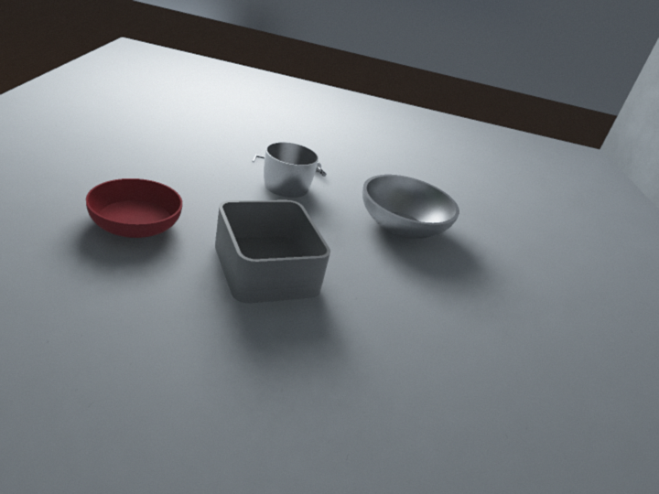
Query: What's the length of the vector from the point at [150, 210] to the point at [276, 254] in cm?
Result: 14.6
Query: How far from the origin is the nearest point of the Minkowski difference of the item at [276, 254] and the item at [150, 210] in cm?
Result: 4.1
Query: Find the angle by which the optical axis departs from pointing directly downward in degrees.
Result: 58
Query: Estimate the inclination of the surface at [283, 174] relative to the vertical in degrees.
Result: 2
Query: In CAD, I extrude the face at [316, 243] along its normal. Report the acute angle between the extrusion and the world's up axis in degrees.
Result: 90
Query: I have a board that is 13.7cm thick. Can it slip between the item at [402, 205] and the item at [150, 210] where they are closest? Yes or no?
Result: Yes.
